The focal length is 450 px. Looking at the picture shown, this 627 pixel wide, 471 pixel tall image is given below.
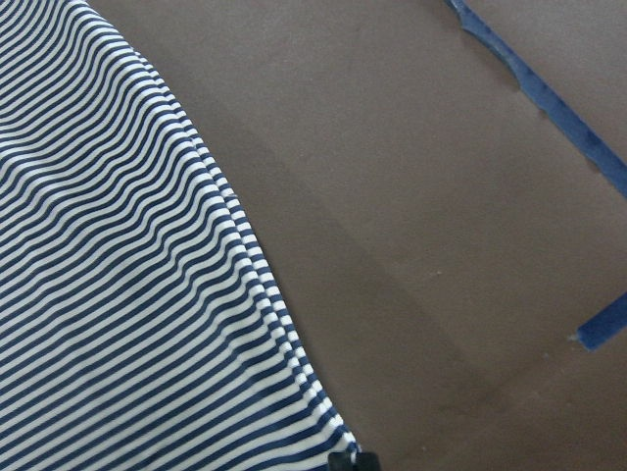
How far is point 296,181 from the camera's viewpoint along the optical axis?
0.722ft

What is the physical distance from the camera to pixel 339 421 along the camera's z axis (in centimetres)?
16.9

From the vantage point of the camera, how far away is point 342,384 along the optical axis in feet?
0.65

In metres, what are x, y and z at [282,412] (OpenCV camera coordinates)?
(-0.013, 0.070, 0.177)

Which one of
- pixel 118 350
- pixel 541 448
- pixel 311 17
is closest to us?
pixel 541 448

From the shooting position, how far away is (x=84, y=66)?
0.771ft

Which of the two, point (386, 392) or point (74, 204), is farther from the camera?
point (74, 204)

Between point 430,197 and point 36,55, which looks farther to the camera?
point 36,55

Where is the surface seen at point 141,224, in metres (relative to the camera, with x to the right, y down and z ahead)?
(-0.082, -0.005, 0.214)

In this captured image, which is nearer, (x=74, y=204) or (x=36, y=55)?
(x=74, y=204)

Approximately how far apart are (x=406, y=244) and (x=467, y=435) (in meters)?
0.08

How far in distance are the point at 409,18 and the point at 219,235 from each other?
0.14 metres

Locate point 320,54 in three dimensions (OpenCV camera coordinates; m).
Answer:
(0.003, -0.092, 0.232)

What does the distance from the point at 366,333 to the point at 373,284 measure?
22 mm

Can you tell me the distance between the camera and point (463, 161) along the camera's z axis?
209 mm

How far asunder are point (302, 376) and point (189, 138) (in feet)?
0.39

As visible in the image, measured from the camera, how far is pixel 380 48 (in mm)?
227

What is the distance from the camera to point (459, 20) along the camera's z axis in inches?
8.78

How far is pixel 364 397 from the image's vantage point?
19.5 cm

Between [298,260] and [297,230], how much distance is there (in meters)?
0.01

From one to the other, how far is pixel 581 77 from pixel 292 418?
19.7 cm

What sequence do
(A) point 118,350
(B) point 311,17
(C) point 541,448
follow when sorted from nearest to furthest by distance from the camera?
1. (C) point 541,448
2. (A) point 118,350
3. (B) point 311,17

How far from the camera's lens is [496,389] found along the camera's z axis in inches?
7.38
